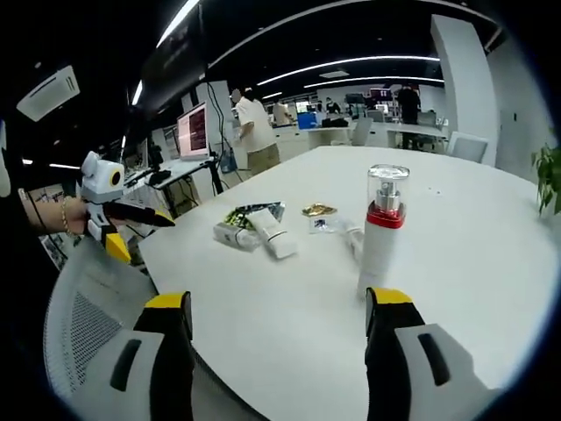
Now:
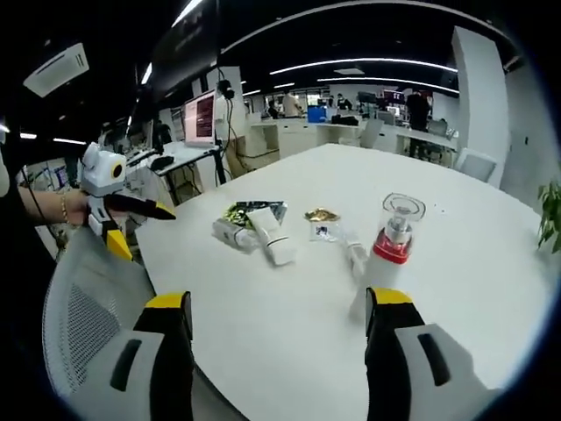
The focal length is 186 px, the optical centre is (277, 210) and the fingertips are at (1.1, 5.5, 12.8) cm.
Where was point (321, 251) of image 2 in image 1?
[321, 242]
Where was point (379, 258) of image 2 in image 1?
[373, 226]
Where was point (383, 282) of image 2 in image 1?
[381, 253]
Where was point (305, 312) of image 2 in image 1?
[309, 299]
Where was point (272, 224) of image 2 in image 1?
[271, 222]
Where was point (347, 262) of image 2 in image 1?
[348, 247]
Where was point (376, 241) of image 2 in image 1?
[368, 211]
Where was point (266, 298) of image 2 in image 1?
[269, 291]
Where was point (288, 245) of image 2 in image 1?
[289, 239]
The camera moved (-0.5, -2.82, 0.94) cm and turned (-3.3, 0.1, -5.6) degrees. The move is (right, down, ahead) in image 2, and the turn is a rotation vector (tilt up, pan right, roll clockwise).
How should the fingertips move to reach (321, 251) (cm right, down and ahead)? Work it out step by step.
Same point in image 1: (321, 242)
Lens distortion: small
Without the rotation = (321, 242) rotated by (3.3, -0.1, 5.6) degrees = (317, 235)
Parallax in y = 235 - 251 = -16 px
Pixels from centre = 235 - 210 = 25 px
Depth = (focal length * move down - pixels from centre * move ahead) / parallax = (186 * (-2.82) - 25 * 0.94) / (-16) = (-524.52 - 23.5) / (-16) = -548.02 / (-16) = 34.3 cm
Right of the camera: about 8.3 cm
Down from the camera: about 7.7 cm
Offset = (right, down, depth) - fingertips = (8.3, 7.7, 34.3) - (1.1, 5.5, 12.8) = (7.2, 2.2, 21.5) cm
Between the fingers? no
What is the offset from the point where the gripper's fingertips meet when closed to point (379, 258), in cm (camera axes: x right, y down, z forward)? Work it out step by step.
Same point in image 1: (373, 226)
Lens distortion: too large to triangulate
Depth by eye: about 14.8 cm
Right of the camera: about 9.3 cm
Down from the camera: about 4.3 cm
Offset = (right, down, depth) - fingertips = (9.3, 4.3, 14.8) - (1.1, 5.5, 12.8) = (8.2, -1.2, 2.0) cm
Between the fingers? no
